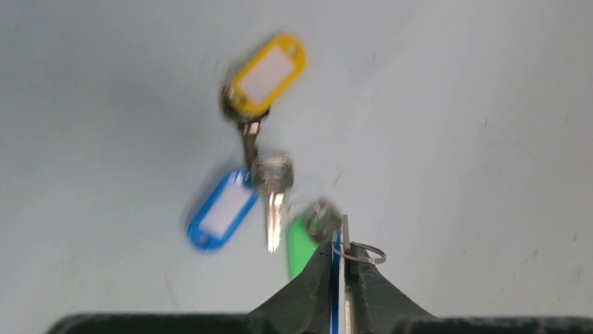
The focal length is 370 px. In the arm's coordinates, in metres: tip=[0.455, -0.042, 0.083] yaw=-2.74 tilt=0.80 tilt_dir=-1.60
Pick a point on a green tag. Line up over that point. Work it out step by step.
Green tag: pixel (300, 246)
Spot straight below the gripper: (293, 221)
Error right in the picture ≈ 0.004 m
Error up in the picture ≈ -0.016 m
Picture right, in the arm's axes = (cos(yaw), sin(yaw)) = (cos(-2.74), sin(-2.74)) = (-0.920, -0.391)
Picture up, in the arm's axes = (-sin(yaw), cos(yaw)) = (0.391, -0.920)
Move = error right × picture right + error up × picture up = 0.004 × (-0.920, -0.391) + (-0.016) × (0.391, -0.920) = (-0.010, 0.013) m
Target = tip + move = (0.455, -0.042) + (-0.010, 0.013) = (0.445, -0.029) m
Distance to move = √((-0.010)² + 0.013²) = 0.016 m
Lined up already (within 0.02 m)? 0.016 < 0.02, so yes
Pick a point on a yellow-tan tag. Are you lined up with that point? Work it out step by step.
Yellow-tan tag: pixel (264, 73)
Spot straight below the gripper: (293, 221)
Error right in the picture ≈ -0.014 m
Error up in the picture ≈ 0.081 m
Picture right, in the arm's axes = (cos(yaw), sin(yaw)) = (cos(-2.74), sin(-2.74)) = (-0.920, -0.391)
Picture up, in the arm's axes = (-sin(yaw), cos(yaw)) = (0.391, -0.920)
Move = error right × picture right + error up × picture up = -0.014 × (-0.920, -0.391) + 0.081 × (0.391, -0.920) = (0.045, -0.069) m
Target = tip + move = (0.455, -0.042) + (0.045, -0.069) = (0.500, -0.111) m
Distance to move = √(0.045² + (-0.069)²) = 0.082 m
Lined up (within 0.02 m)? 0.082 ≥ 0.02, so no
